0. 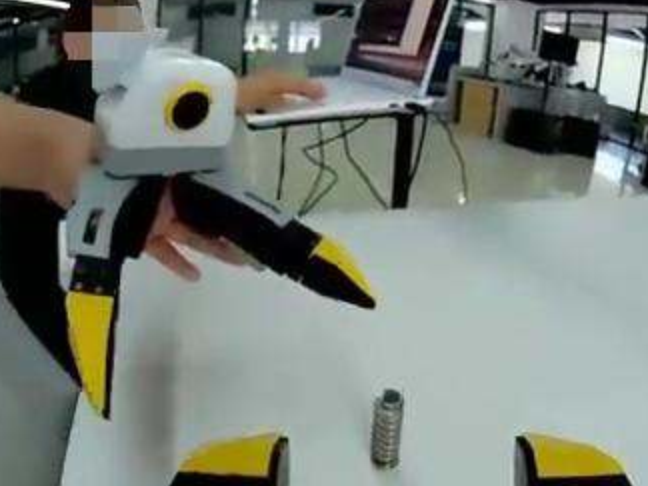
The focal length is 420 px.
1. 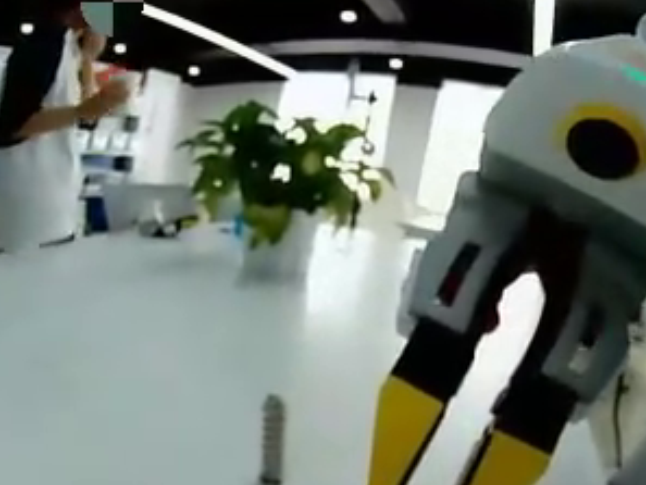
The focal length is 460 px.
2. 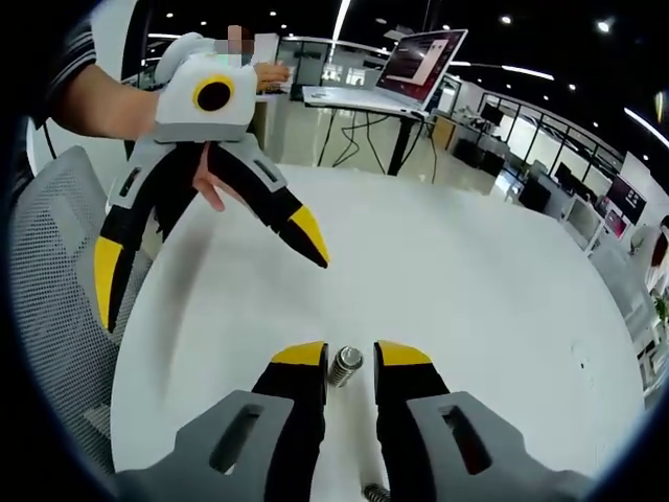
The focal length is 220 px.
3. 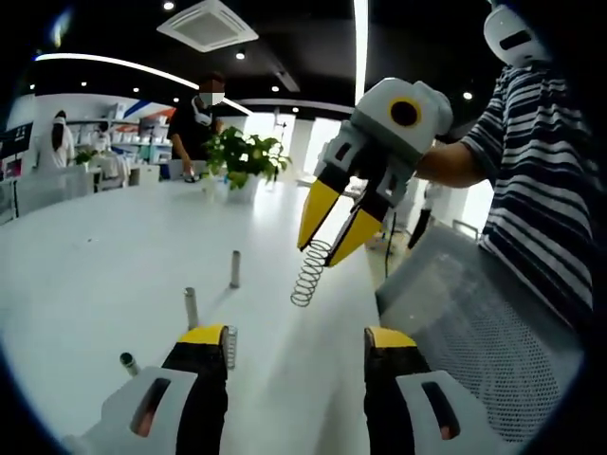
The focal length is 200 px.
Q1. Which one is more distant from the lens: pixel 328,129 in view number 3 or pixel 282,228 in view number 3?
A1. pixel 328,129 in view number 3

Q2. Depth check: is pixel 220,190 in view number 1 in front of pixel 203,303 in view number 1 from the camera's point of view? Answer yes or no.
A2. no

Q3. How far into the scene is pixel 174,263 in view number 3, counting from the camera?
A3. 30.1cm

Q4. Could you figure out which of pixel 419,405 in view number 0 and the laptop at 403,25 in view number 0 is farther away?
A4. the laptop at 403,25 in view number 0

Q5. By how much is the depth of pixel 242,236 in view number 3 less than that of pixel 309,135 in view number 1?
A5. 34.6cm

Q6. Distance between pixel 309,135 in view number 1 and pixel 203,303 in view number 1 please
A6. 36.3cm

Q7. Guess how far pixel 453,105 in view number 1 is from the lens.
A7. 476.3cm

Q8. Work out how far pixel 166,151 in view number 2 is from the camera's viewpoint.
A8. 10.6cm

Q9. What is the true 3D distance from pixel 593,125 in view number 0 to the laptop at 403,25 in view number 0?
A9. 456.8cm

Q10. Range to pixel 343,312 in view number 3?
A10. 28.3cm

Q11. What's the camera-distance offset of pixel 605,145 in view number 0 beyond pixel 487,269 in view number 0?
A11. 371.1cm

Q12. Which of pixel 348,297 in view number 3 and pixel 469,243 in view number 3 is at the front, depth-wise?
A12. pixel 469,243 in view number 3

